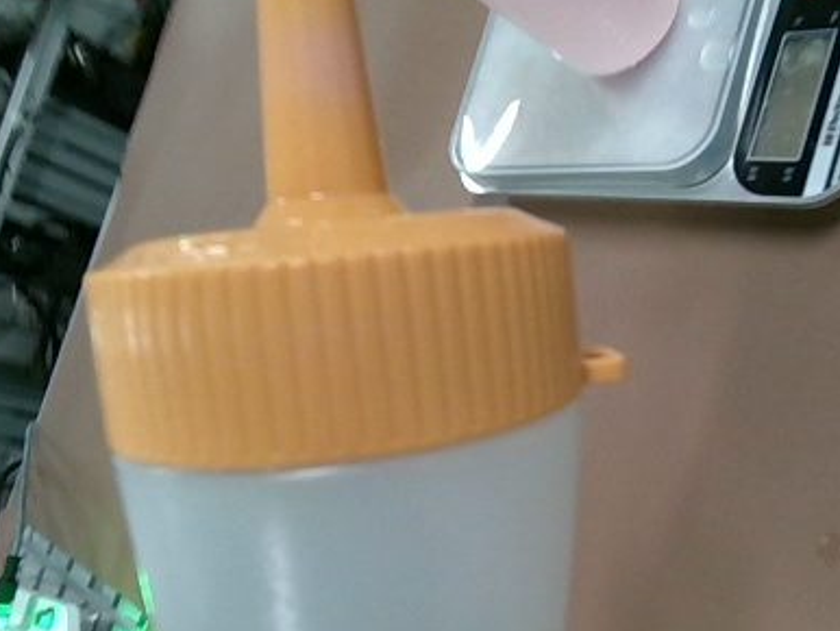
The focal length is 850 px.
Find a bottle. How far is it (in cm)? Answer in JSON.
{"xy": [342, 381], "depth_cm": 8.0}
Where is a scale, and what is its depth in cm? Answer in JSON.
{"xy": [751, 109], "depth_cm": 33.9}
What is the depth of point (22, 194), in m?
1.291
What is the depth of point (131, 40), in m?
1.363
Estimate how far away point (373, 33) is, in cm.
55.6
